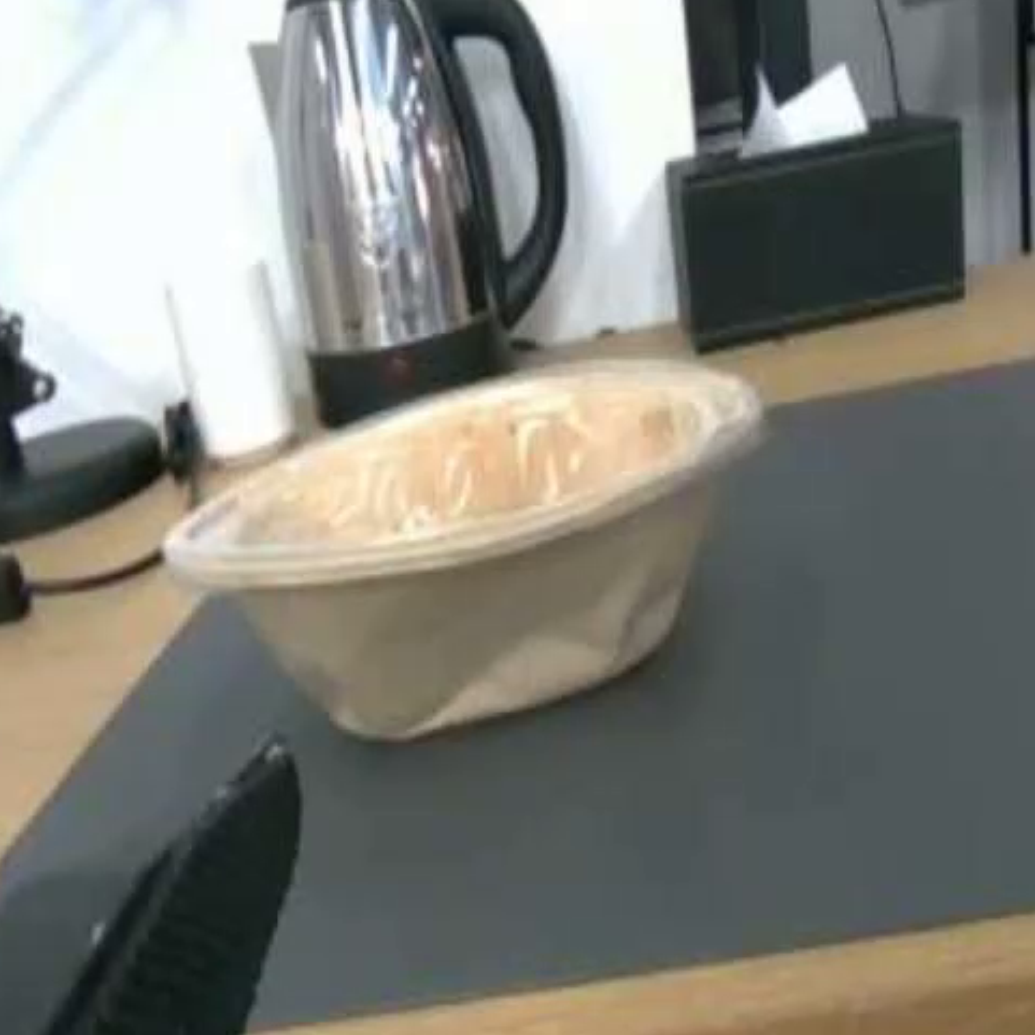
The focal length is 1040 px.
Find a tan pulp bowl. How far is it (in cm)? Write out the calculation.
Pixel: (463, 558)
Opposite edges: (254, 627), (718, 473)
Size in pixels = sqrt((718 - 254)^2 + (627 - 473)^2) = 489 px
Physical size: about 15.3 cm
Depth = focal length * physical size / size in pixels = 1040 * 15.3 / 489 = 32.5 cm
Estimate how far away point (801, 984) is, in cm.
24.1
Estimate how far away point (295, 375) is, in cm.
80.4
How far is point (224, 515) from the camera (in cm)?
38.4
